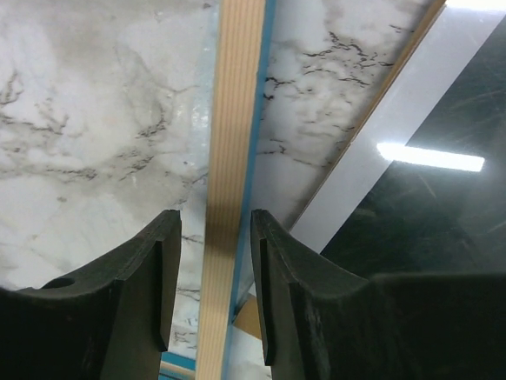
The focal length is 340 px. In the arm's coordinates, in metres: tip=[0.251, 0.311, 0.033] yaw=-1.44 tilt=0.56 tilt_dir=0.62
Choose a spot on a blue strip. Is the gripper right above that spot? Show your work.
Blue strip: pixel (249, 176)
Going straight down, the gripper lands at: (216, 218)
Offset right in the image ≈ 0.014 m
Offset up in the image ≈ 0.019 m
Image right, in the arm's axes = (cos(yaw), sin(yaw)) = (cos(-1.44), sin(-1.44)) = (0.130, -0.991)
Image up, in the arm's axes = (-sin(yaw), cos(yaw)) = (0.991, 0.130)
Move = offset right × image right + offset up × image up = 0.014 × (0.130, -0.991) + 0.019 × (0.991, 0.130) = (0.021, -0.011) m
Target = tip + move = (0.251, 0.311) + (0.021, -0.011) = (0.272, 0.300) m
Length of the move = √(0.021² + (-0.011)²) = 0.024 m
Lined up (within 0.02 m)? 0.024 ≥ 0.02, so no
